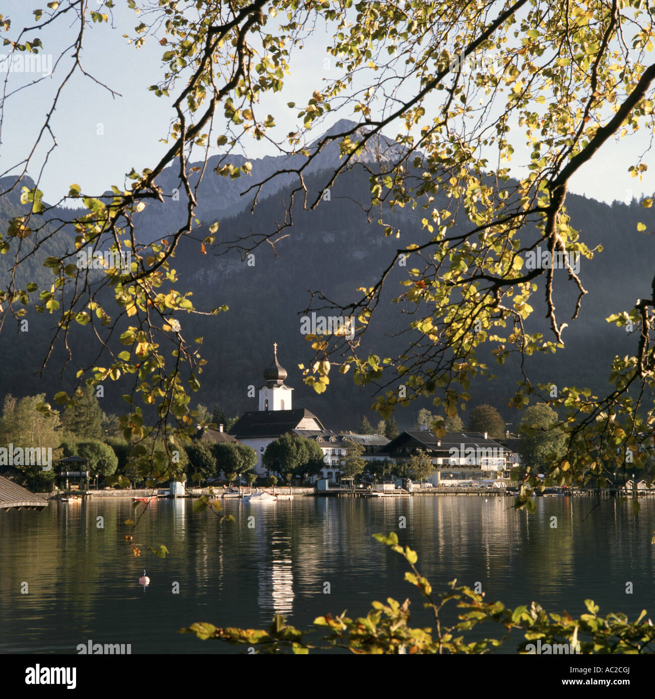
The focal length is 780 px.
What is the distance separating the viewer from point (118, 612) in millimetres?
27844

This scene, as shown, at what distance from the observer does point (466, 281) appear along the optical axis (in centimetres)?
547

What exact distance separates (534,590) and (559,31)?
28288mm

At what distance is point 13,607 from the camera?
94.0 ft

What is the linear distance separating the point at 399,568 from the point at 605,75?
109ft

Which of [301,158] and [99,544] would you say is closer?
[301,158]

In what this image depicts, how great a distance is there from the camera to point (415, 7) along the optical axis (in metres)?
8.38

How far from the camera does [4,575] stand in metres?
35.5

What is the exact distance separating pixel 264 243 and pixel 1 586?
103 feet

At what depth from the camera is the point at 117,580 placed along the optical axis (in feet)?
113

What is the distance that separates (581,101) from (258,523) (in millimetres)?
64875

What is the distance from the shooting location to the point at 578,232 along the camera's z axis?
638cm

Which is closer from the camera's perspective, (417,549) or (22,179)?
(22,179)

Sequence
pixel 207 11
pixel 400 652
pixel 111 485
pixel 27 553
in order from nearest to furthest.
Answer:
pixel 400 652, pixel 111 485, pixel 207 11, pixel 27 553

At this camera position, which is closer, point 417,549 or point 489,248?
point 489,248

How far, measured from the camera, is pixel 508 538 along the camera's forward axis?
54844mm

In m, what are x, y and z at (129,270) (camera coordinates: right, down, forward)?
(-1.23, -0.49, 4.85)

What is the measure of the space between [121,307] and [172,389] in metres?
0.68

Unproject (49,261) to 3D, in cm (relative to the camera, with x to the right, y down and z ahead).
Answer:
(-159, -50, 446)

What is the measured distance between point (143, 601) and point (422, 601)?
1067cm

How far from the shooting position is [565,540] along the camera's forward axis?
5300 centimetres

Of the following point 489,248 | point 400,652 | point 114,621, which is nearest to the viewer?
point 400,652

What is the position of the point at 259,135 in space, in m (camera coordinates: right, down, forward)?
(-0.54, -1.70, 6.17)
